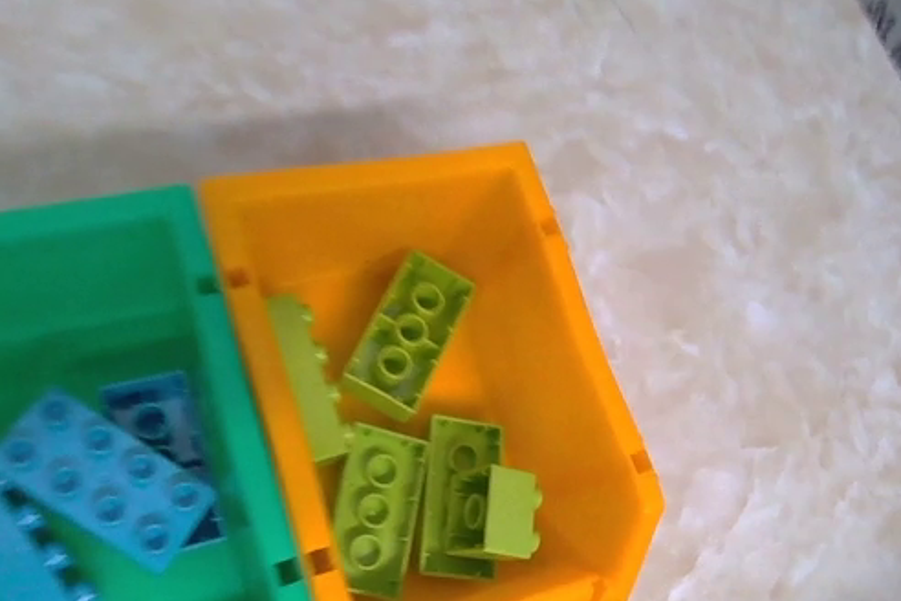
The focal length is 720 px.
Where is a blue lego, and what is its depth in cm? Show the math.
Location: (83, 468)
Edges: (15, 424), (190, 535)
Apparent size = √((190 − 15)² + (535 − 424)²) = 207 px
Physical size ≈ 6.4 cm
Distance = focal length × physical size ÷ apparent size = 720 × 6.4 ÷ 207 = 22.3 cm
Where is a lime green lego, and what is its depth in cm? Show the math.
Location: (400, 349)
Edges: (373, 318), (441, 354)
Apparent size = √((441 − 373)² + (354 − 318)²) = 77 px
Physical size ≈ 3.1 cm
Distance = focal length × physical size ÷ apparent size = 720 × 3.1 ÷ 77 = 29.0 cm
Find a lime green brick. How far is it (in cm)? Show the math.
Location: (326, 433)
Edges: (286, 295), (335, 456)
Apparent size = √((335 − 286)² + (456 − 295)²) = 168 px
Physical size ≈ 6.3 cm
Distance = focal length × physical size ÷ apparent size = 720 × 6.3 ÷ 168 = 27.0 cm
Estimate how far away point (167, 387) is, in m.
0.263
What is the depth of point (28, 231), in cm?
21.2
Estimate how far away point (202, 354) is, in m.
0.219
